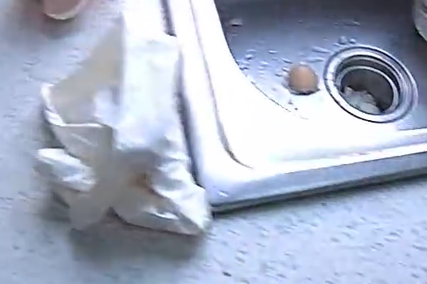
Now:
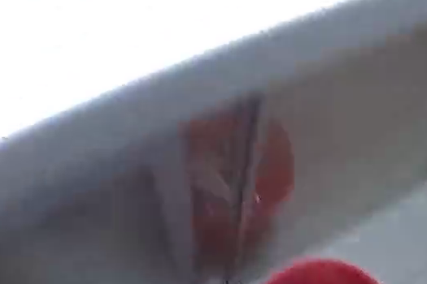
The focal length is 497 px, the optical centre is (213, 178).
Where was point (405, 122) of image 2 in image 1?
out of view
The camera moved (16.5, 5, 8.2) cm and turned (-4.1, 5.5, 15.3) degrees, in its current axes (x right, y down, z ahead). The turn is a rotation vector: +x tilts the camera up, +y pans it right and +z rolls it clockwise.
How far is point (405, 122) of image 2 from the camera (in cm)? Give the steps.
In image 1: out of view, so can't triangulate
Estimated depth: about 47.2 cm
